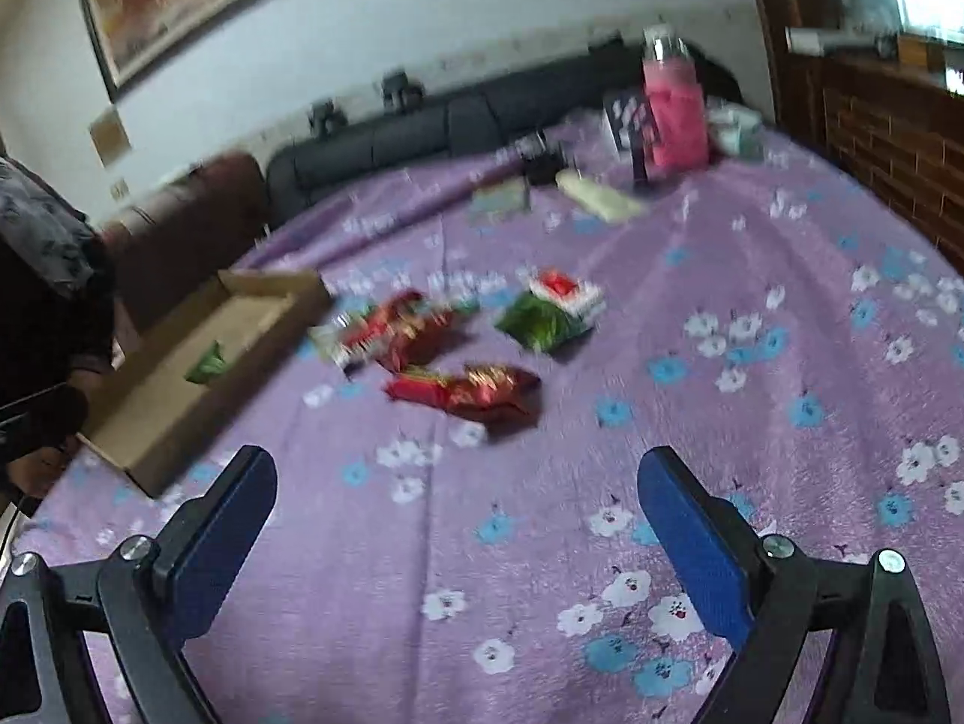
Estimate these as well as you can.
object width the green wrapper at (530, 320)	1.9 in
distance the box at (251, 316) to the green wrapper at (530, 320)	14.4 in
nearer of the green wrapper at (530, 320) and the purple flowered cloth at (447, 604)	the purple flowered cloth
